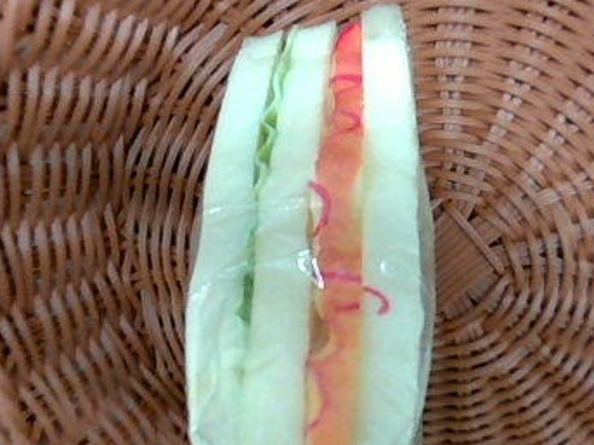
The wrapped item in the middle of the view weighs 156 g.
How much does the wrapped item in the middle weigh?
It weighs 156 g.
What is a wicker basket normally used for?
It is normally used for holding, storing or carrying things.
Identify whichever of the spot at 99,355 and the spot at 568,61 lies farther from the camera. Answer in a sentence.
The spot at 99,355 is the more distant one.
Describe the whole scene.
A sandwich in clear plastic wrap stands with its cut side facing the camera, against brown woven wicker. It has three slices of pale bread, with a green leafy layer in one gap and an orange-red filling with thin pink strands in the other. The wicker fills the rest of the view.
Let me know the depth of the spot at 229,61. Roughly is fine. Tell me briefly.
Depth: 0.22m.
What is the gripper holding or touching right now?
No gripper can be seen in the photo, so nothing is shown being held or touched by one.
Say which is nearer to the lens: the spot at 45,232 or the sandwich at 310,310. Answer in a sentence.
That would be the sandwich at 310,310.
